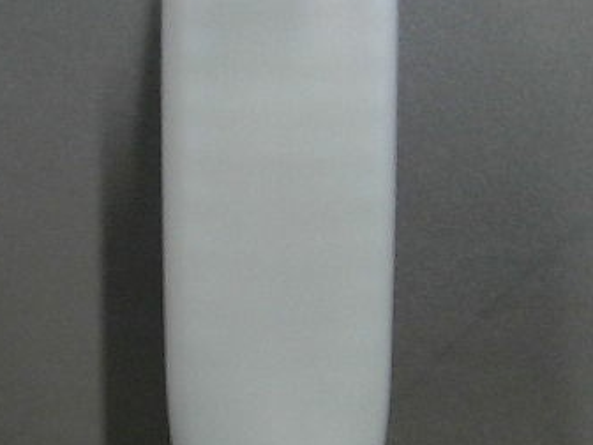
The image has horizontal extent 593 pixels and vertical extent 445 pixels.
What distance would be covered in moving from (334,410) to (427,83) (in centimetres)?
11.2

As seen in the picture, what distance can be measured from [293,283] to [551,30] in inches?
4.92

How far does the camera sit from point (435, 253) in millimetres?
214

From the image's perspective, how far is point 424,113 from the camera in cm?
21.7

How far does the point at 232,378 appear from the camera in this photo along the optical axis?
129mm

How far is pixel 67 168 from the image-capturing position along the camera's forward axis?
210 mm

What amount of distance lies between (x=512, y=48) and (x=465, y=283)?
61 mm

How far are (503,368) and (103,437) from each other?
4.09 inches

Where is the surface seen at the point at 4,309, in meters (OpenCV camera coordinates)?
(-0.076, 0.023, 0.206)

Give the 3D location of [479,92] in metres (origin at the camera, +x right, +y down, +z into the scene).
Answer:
(0.046, -0.033, 0.218)

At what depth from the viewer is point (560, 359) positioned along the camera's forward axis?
8.38 inches

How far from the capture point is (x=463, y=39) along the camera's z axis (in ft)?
0.72

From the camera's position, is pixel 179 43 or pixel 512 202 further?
pixel 512 202

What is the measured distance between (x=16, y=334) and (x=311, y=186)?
111mm

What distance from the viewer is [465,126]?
0.22 metres

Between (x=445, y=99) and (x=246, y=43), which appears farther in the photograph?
(x=445, y=99)

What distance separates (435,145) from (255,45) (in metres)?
0.09

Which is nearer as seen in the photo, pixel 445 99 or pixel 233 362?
pixel 233 362

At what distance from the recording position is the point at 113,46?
0.21 meters

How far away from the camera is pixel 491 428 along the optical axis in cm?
21.0

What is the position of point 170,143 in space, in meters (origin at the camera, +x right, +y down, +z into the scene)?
(-0.021, -0.013, 0.135)
